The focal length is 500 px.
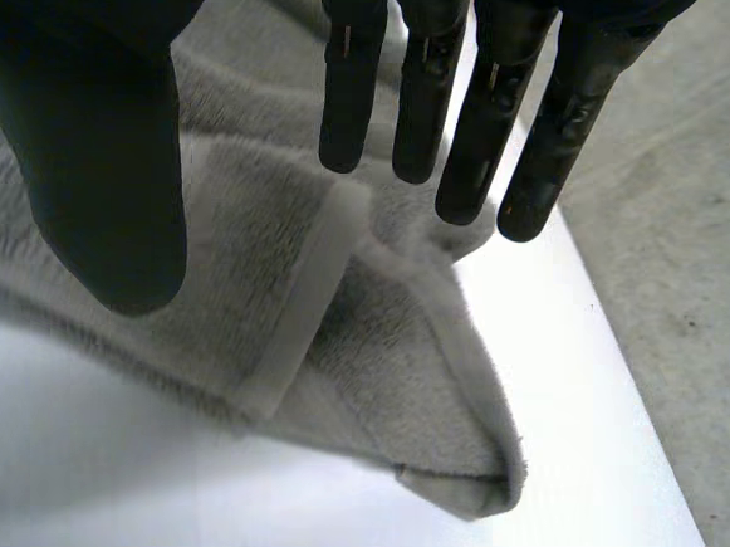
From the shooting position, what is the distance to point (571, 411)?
40.9 cm

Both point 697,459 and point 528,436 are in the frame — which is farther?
point 697,459

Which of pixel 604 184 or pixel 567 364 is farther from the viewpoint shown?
pixel 604 184

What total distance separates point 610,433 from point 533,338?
0.404ft

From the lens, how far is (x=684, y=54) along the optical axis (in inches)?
22.87

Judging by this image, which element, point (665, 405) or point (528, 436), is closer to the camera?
point (528, 436)

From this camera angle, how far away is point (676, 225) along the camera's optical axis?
1.856 feet

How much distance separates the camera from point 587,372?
0.474 metres

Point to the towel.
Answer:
[265,283]

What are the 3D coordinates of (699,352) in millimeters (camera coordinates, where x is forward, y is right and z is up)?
(536, 357, -85)

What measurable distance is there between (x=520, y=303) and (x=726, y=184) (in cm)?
29.9

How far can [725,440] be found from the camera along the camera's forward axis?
512 mm

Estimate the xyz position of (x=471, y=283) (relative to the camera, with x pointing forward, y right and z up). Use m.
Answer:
(0.380, 0.081, -0.008)

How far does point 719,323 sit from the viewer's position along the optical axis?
1.729 ft

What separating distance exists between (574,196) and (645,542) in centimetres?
40.5

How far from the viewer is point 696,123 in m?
0.563

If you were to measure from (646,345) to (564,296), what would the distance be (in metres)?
0.135

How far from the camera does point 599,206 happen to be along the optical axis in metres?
0.626
